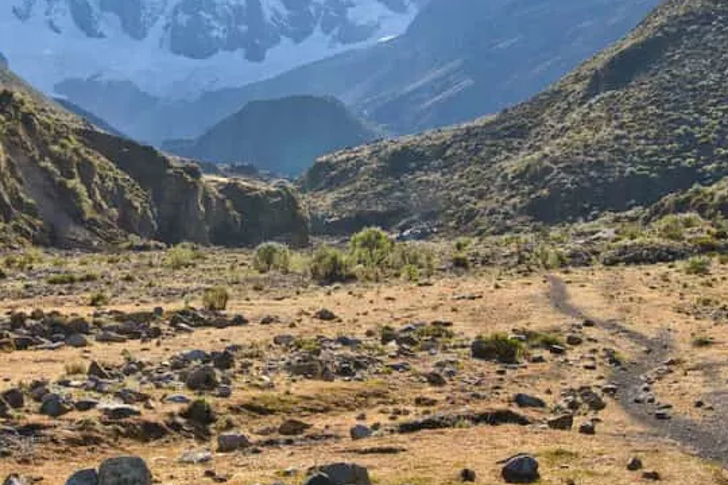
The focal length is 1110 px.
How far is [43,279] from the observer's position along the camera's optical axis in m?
41.3

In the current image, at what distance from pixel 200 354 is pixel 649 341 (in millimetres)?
13265

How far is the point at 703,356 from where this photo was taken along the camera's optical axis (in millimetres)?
27751

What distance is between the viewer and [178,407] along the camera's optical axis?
18641mm

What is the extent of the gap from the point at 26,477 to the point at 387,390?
32.0ft

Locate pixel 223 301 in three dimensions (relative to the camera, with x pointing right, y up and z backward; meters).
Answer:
(-4.46, -1.85, -34.70)

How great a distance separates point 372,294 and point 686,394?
2027 cm

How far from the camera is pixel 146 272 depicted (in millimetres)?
47773

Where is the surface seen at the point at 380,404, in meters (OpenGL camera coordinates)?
(0.32, -3.17, -21.50)

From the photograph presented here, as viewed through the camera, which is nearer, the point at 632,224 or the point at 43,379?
the point at 43,379

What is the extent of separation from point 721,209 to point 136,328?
187 ft

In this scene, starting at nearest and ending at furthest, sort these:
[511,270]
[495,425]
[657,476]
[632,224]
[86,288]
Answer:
1. [657,476]
2. [495,425]
3. [86,288]
4. [511,270]
5. [632,224]

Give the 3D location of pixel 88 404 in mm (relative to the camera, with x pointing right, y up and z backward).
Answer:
(-4561, -2683, -17930)

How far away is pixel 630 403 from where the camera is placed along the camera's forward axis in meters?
22.4

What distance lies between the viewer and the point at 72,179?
68282mm

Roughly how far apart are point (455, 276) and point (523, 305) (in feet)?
44.2

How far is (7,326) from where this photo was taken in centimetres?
2700

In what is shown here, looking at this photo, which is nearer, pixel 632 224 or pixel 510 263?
pixel 510 263

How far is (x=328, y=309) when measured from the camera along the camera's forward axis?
3619cm

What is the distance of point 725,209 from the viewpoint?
7644 centimetres

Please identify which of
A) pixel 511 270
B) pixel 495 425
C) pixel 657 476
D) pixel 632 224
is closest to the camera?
pixel 657 476

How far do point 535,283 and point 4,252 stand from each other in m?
25.5

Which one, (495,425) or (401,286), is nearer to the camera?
(495,425)
